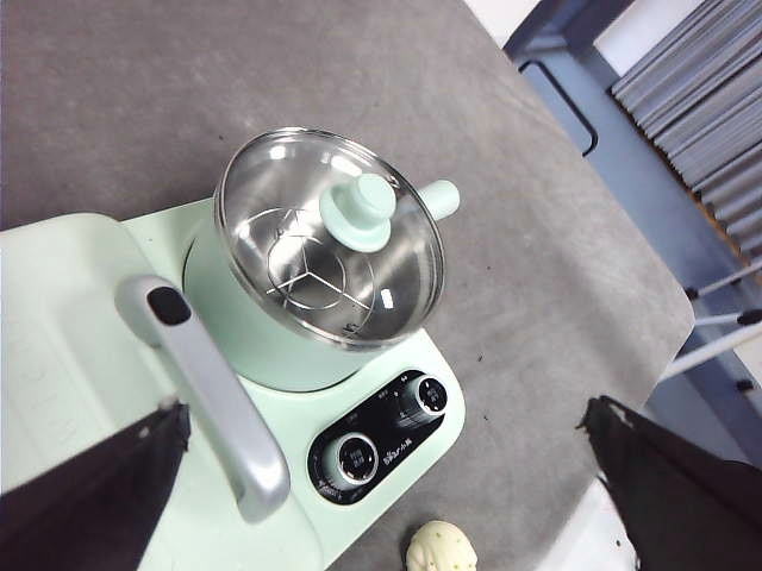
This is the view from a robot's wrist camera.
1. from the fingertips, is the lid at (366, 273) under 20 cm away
no
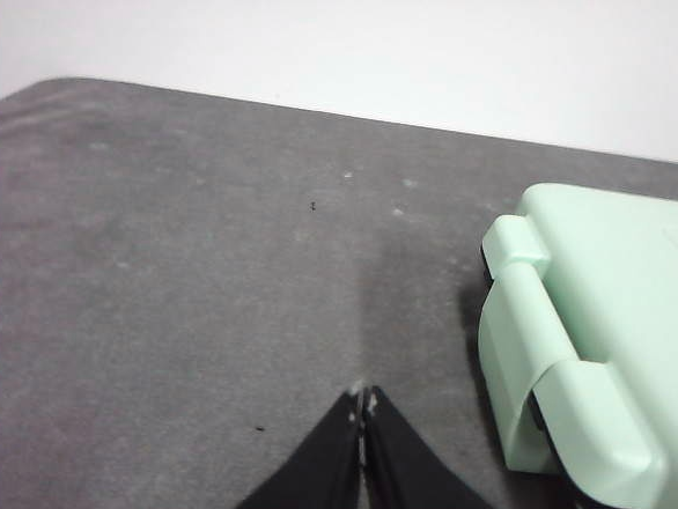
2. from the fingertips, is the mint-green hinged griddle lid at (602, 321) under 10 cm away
no
